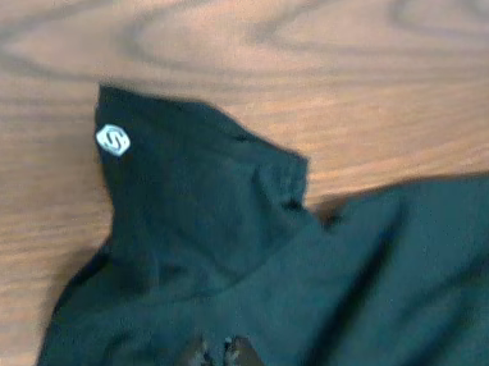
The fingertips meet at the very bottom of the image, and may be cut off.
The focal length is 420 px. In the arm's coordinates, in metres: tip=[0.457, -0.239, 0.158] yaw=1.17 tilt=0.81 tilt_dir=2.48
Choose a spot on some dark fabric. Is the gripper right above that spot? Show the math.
Dark fabric: at (426, 311)
Going straight down, the gripper lands at: (143, 350)
Error right in the image ≈ 0.198 m
Error up in the image ≈ 0.028 m
Image right, in the arm's axes = (cos(yaw), sin(yaw)) = (cos(1.17), sin(1.17)) = (0.390, 0.921)
Image up, in the arm's axes = (-sin(yaw), cos(yaw)) = (-0.921, 0.390)
Move = error right × image right + error up × image up = 0.198 × (0.390, 0.921) + 0.028 × (-0.921, 0.390) = (0.051, 0.193) m
Goal = tip + move = (0.457, -0.239) + (0.051, 0.193) = (0.508, -0.046) m
Length of the move = √(0.051² + 0.193²) = 0.200 m
Lined up (within 0.02 m)? 0.200 ≥ 0.02, so no
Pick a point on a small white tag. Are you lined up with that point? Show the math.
Small white tag: at (110, 137)
Going straight down, the gripper lands at: (143, 350)
Error right in the image ≈ -0.030 m
Error up in the image ≈ 0.130 m
Image right, in the arm's axes = (cos(yaw), sin(yaw)) = (cos(1.17), sin(1.17)) = (0.390, 0.921)
Image up, in the arm's axes = (-sin(yaw), cos(yaw)) = (-0.921, 0.390)
Move = error right × image right + error up × image up = -0.030 × (0.390, 0.921) + 0.130 × (-0.921, 0.390) = (-0.131, 0.023) m
Goal = tip + move = (0.457, -0.239) + (-0.131, 0.023) = (0.326, -0.216) m
Length of the move = √((-0.131)² + 0.023²) = 0.133 m
Lined up (within 0.02 m)? 0.133 ≥ 0.02, so no
